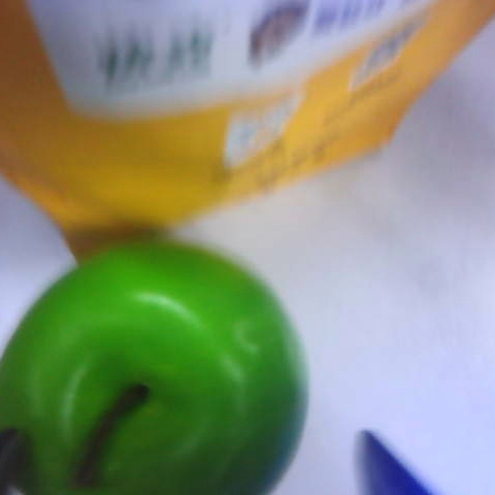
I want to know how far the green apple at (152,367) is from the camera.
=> The green apple at (152,367) sits about 9.4 centimeters away.
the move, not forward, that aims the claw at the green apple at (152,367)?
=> You'd go 0.7 centimeters to the left and 1.3 centimeters up.
